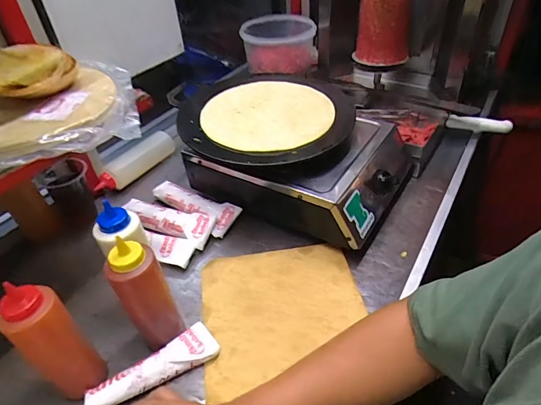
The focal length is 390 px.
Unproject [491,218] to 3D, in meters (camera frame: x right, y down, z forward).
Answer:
(0.715, 0.053, 1.229)

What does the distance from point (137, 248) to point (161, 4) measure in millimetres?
641

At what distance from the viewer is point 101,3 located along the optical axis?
0.829m

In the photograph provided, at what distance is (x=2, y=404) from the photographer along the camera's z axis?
523 millimetres

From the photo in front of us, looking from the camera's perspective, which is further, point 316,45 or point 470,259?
point 470,259

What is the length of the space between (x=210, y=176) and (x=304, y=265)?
0.256 meters

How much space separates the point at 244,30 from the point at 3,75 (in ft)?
2.251

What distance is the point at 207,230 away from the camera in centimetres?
71.1

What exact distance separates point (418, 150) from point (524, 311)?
0.579 m

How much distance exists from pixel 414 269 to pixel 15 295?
1.815 ft

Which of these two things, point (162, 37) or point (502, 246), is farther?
point (502, 246)

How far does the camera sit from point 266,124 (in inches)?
28.97

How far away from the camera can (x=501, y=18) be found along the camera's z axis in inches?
49.00

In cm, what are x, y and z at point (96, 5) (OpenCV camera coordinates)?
(-36.8, -41.9, 83.3)

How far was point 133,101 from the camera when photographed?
516mm

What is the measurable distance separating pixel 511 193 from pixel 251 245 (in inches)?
36.09

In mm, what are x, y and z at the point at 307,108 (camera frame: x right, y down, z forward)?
(74, -185, 761)

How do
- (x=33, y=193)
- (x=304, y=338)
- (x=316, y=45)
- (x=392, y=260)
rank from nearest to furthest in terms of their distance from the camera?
(x=304, y=338), (x=392, y=260), (x=33, y=193), (x=316, y=45)

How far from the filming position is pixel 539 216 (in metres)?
1.215

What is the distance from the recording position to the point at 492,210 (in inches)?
47.63

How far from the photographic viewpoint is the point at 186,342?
1.807 feet

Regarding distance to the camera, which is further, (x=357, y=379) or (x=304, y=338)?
(x=304, y=338)

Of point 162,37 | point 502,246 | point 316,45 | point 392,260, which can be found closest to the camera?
point 392,260
